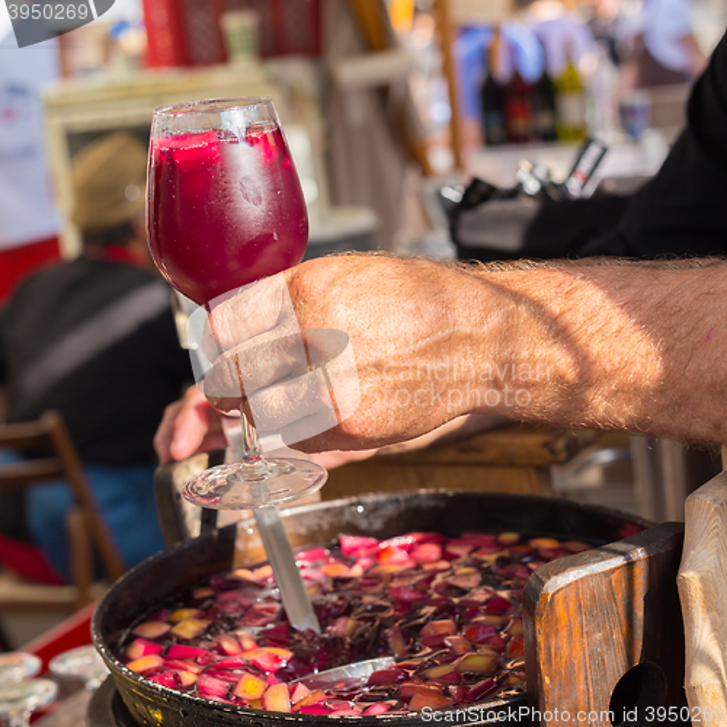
(1) The straw hat at pixel [109, 182] is how far from the camera (metres)? Number only.
Solution: 2.06
